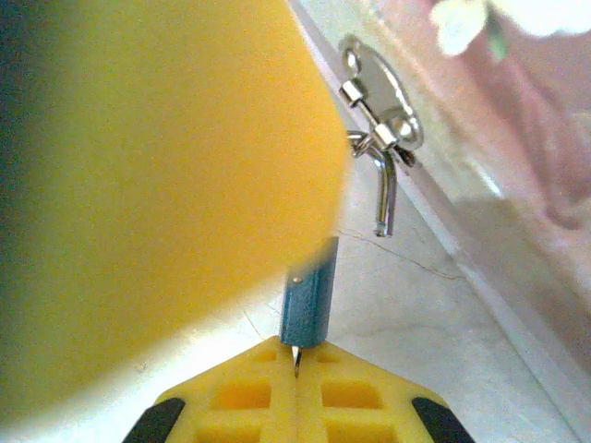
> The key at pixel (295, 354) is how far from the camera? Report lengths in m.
0.083
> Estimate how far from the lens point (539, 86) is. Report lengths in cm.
12.7
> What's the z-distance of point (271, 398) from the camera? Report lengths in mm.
66
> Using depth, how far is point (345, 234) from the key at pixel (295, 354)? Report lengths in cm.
6.2
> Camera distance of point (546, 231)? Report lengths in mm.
122
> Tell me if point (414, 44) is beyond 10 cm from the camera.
yes
